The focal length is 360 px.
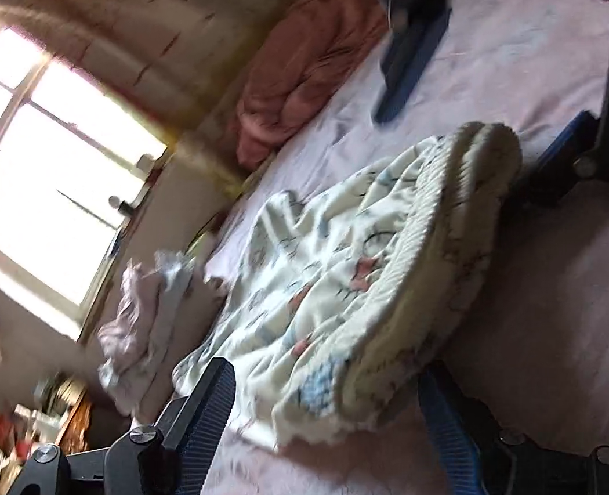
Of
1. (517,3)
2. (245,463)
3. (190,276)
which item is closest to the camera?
(245,463)

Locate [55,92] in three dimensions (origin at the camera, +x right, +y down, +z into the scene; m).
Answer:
(-1.213, -0.776, 1.313)

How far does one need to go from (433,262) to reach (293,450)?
0.129 meters

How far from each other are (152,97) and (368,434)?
4.560ft

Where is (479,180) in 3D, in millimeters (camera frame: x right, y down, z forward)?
(63, -25, 117)

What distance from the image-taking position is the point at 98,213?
1436 mm

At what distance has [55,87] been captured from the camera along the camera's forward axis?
4.294 feet

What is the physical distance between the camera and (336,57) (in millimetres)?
960

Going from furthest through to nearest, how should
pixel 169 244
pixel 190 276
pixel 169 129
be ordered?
pixel 169 244 → pixel 169 129 → pixel 190 276

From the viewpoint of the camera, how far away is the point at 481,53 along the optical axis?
26.6 cm

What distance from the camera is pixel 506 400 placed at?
3.61 inches

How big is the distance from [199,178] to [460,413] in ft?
4.611

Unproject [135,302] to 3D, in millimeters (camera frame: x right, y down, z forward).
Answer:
(-290, 88, 559)

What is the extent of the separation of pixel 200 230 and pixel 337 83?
77.8 centimetres

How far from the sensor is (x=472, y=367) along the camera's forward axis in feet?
0.365

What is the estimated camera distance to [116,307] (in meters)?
1.358

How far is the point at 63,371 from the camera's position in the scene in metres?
1.309

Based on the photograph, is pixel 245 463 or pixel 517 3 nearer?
pixel 245 463

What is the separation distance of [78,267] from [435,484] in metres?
1.769

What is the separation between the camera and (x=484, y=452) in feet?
0.203

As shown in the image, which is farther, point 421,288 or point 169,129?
point 169,129

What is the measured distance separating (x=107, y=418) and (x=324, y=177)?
4.760ft
